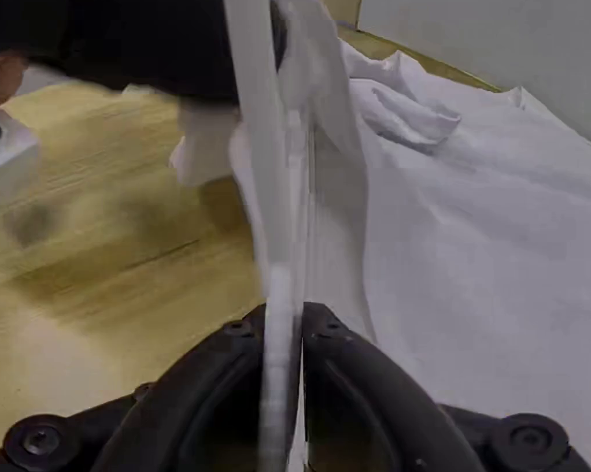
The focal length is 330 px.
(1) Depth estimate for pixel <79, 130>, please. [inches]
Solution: 11.3 in
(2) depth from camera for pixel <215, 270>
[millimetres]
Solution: 198 mm
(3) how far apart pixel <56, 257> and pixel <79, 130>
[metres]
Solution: 0.175 m
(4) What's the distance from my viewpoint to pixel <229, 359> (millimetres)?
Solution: 81 mm
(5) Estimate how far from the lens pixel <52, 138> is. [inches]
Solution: 10.7 in
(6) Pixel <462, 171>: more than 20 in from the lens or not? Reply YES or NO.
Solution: NO
